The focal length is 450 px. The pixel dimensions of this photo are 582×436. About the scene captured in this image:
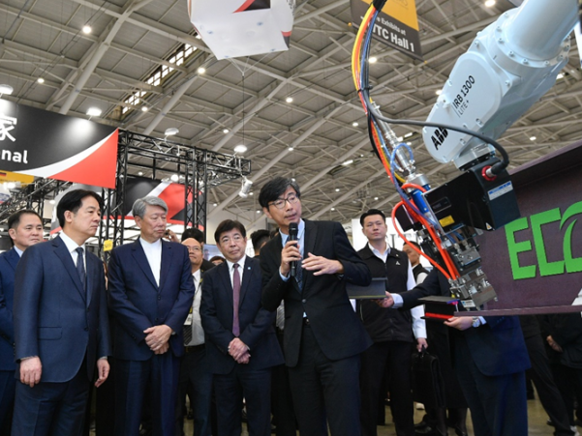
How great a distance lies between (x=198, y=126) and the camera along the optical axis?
46.7ft

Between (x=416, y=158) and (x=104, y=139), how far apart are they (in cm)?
1464

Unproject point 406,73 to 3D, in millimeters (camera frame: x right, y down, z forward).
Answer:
(3100, -3909, 12500)

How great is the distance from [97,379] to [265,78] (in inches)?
441

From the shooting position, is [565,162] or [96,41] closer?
[565,162]

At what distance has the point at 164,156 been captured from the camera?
9.57 m

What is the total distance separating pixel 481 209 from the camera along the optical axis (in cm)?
102

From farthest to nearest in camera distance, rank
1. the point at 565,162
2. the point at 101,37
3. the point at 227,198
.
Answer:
the point at 227,198, the point at 101,37, the point at 565,162

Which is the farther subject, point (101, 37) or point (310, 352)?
point (101, 37)

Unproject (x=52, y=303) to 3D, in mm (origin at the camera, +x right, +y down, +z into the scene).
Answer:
(-1169, 418, 2112)

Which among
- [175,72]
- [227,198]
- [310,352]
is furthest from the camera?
[227,198]

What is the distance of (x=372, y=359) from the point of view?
10.2 feet

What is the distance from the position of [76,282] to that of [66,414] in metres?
0.63

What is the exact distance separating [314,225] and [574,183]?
1.22 metres

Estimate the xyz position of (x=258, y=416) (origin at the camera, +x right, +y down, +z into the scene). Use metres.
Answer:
(-0.19, 1.13, 2.50)

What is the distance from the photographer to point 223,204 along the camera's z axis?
60.4 ft

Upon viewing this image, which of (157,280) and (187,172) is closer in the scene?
(157,280)

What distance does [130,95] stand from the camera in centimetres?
1241

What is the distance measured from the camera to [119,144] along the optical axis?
8.73m

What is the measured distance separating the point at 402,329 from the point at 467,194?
7.43ft

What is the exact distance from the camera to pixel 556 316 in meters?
3.87

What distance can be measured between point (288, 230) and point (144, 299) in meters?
0.98

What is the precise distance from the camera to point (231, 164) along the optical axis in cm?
1100
